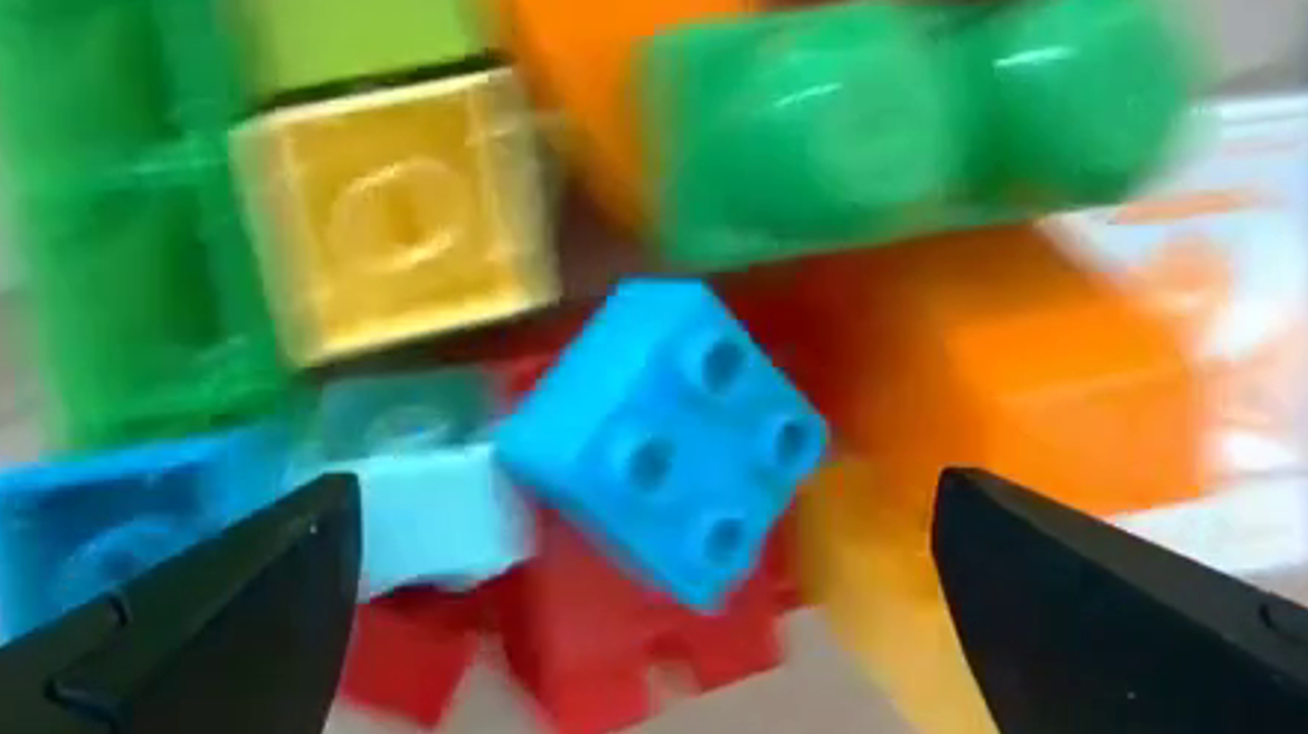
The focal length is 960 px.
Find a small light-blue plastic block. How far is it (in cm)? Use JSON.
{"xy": [667, 439], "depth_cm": 12.4}
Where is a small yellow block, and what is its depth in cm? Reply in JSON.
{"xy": [392, 173], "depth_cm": 12.7}
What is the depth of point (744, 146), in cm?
11.3
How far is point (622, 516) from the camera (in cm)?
12.3
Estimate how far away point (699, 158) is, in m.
0.12
